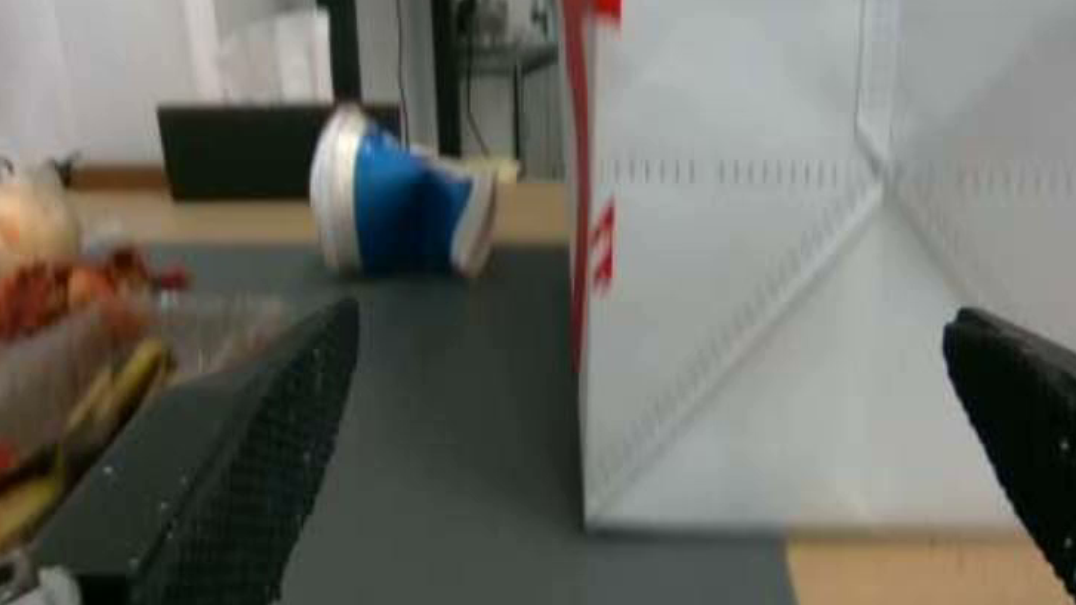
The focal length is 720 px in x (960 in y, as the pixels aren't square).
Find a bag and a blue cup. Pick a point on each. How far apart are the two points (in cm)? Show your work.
Bag: pixel (795, 126), depth ≈ 21.6 cm
Blue cup: pixel (395, 195), depth ≈ 48.7 cm
Difference across the image ≈ 19.2 cm
Depth difference = 48.7 - 21.6 = 27.1 cm
Total distance = √(difference across the image² + depth difference²) = √(19.2² + 27.1²) = 33.2 cm
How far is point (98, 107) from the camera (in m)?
0.828
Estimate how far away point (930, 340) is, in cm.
22.5
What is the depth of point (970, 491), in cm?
23.2
